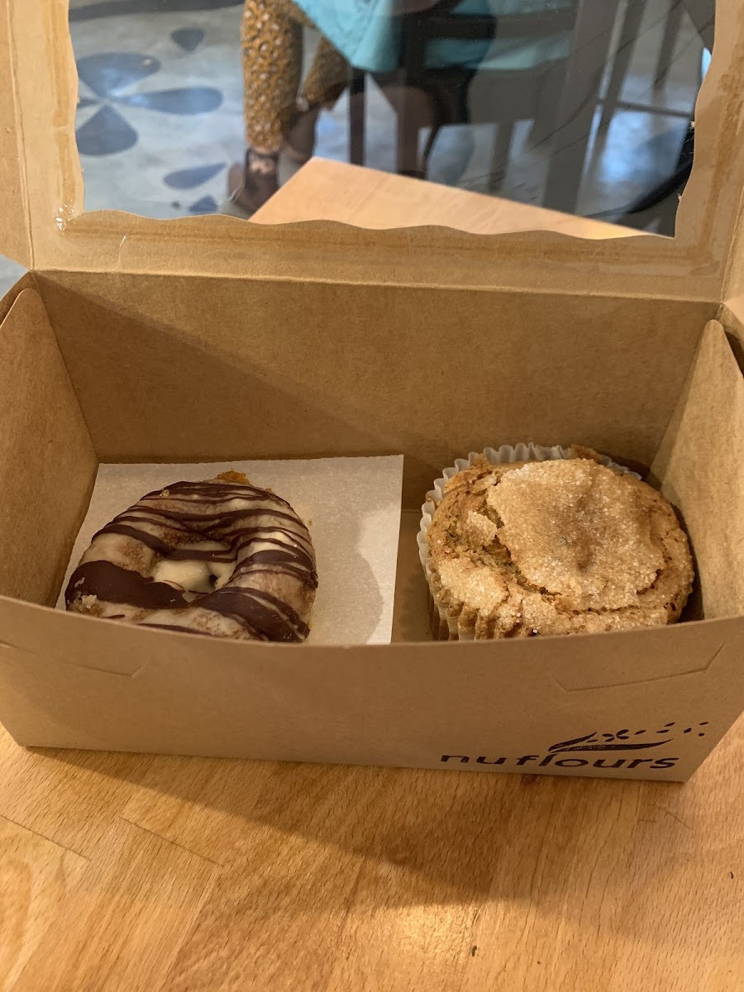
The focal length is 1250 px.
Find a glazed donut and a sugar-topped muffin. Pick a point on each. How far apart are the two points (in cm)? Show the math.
Glazed donut: at (203, 564), depth ~ 42.3 cm
Sugar-topped muffin: at (554, 551), depth ~ 40.0 cm
Offset across the image ~ 11.5 cm
Depth offset = 42.3 - 40.0 = 2.3 cm
Straight-line distance = sqrt(offset across the image**2 + depth offset**2) = sqrt(11.5**2 + 2.3**2) = 11.7 cm
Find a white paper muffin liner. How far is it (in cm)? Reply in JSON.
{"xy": [436, 495], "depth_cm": 44.5}
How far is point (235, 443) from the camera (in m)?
0.46
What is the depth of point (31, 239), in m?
0.41
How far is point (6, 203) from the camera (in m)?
0.40
